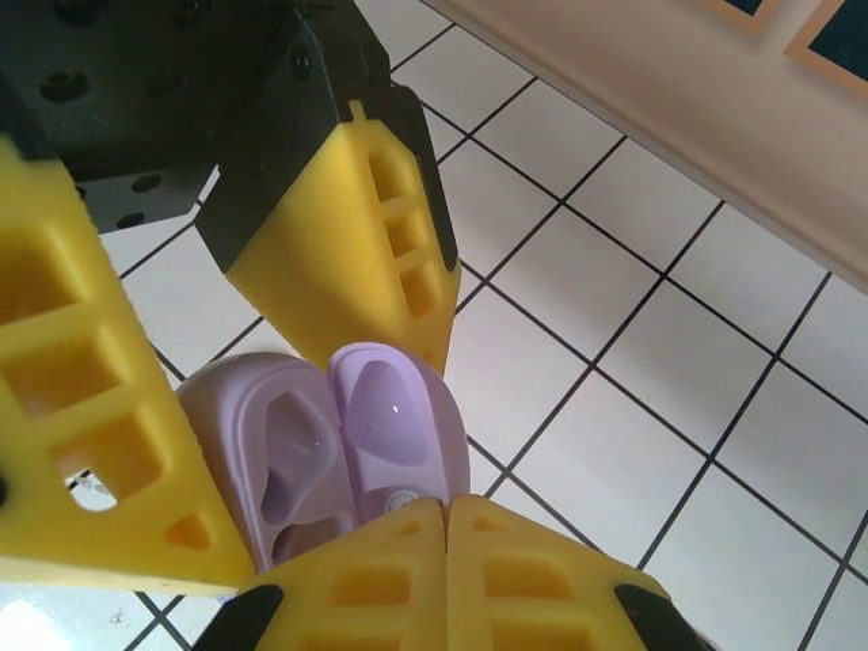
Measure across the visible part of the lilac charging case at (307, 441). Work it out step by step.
True size ~ 3.8 cm
Edge pixels: (213, 476), (446, 390)
Size in pixels = sqrt((446 - 213)**2 + (476 - 390)**2) = 248 px
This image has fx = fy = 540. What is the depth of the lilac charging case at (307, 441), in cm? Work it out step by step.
Depth = focal length * true size / size in pixels = 540 * 3.8 / 248 = 8.3 cm
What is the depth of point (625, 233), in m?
0.431
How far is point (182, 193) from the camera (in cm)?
12.0
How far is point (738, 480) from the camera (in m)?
0.358
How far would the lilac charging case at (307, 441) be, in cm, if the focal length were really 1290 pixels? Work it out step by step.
Depth = focal length * true size / size in pixels = 1290 * 3.8 / 248 = 19.8 cm
